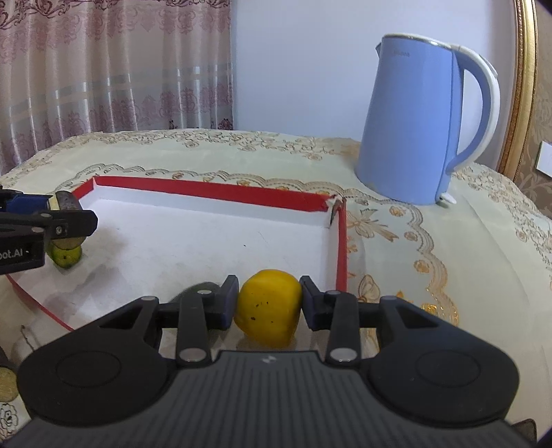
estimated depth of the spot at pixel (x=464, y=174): 420 millimeters
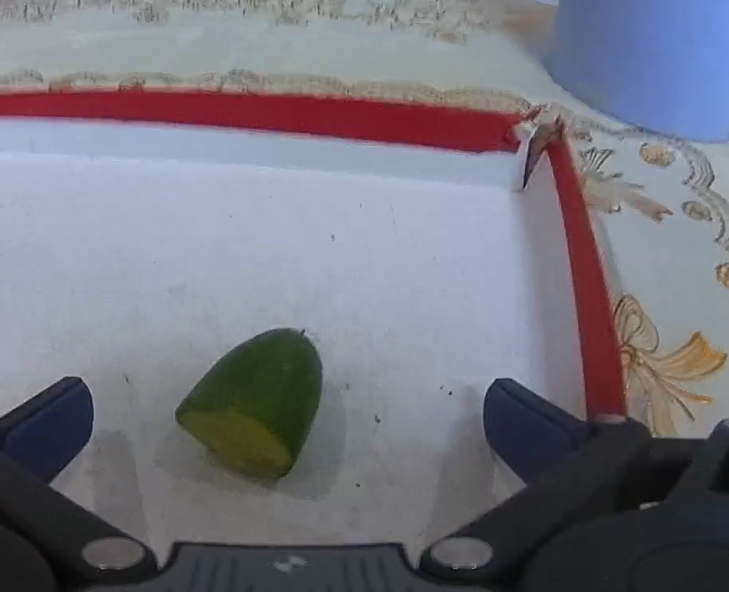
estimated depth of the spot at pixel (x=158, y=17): 424 millimeters
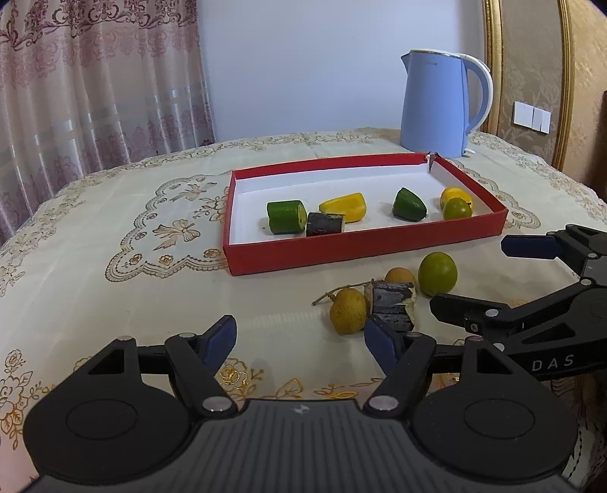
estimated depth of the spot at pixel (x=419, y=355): 83 millimeters
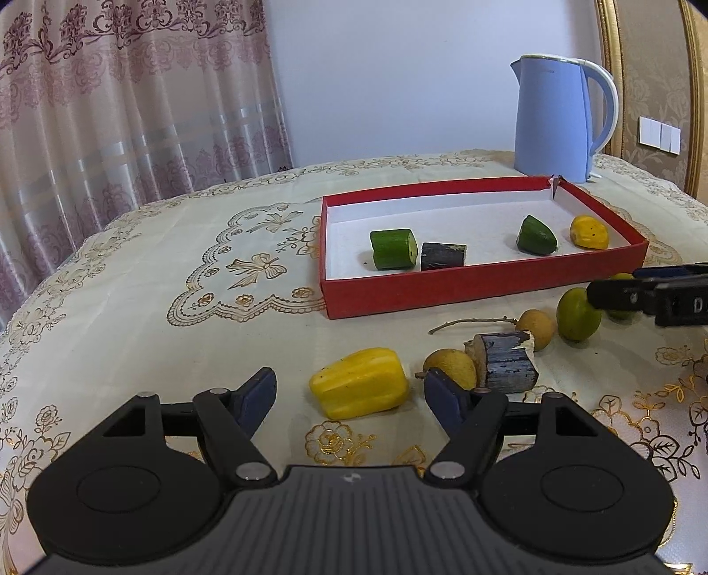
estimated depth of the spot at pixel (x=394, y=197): 380 millimeters
